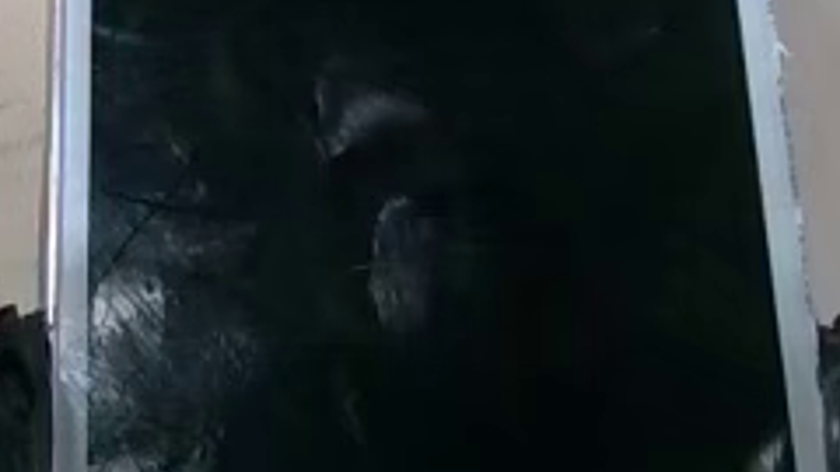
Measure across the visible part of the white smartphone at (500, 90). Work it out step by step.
Real size ≈ 5.5 cm
Opposite edges: (55, 95), (780, 88)
Size in pixels = √((780 − 55)² + (95 − 88)²) = 725 px
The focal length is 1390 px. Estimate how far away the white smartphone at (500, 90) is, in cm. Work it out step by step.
Depth = focal length × real size ÷ size in pixels = 1390 × 5.5 ÷ 725 = 10.5 cm
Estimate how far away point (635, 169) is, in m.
0.10
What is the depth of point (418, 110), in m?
0.10
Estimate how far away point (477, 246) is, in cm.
10.0
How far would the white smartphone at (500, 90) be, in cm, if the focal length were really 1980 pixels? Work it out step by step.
Depth = focal length × real size ÷ size in pixels = 1980 × 5.5 ÷ 725 = 15.0 cm
